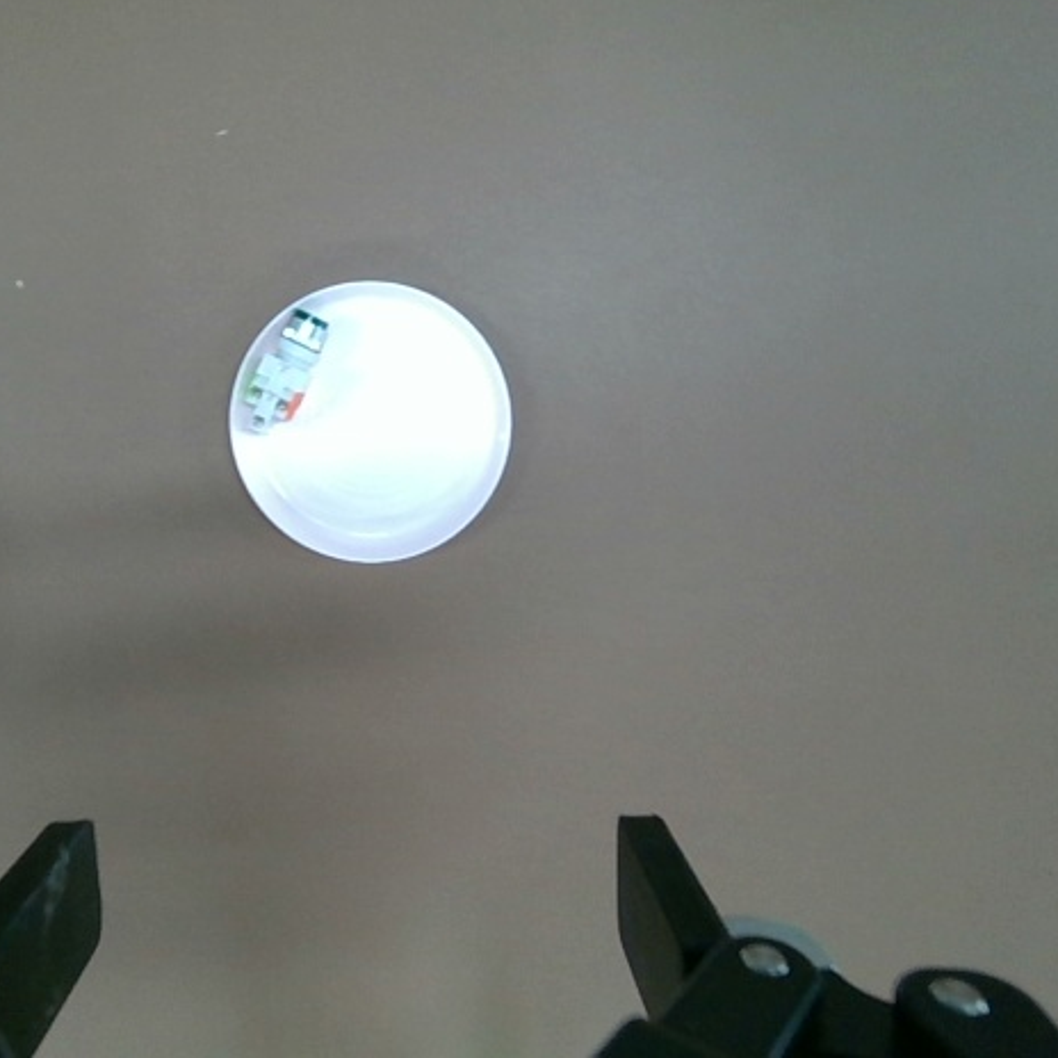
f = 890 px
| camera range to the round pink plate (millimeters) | 597 |
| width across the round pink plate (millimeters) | 186 |
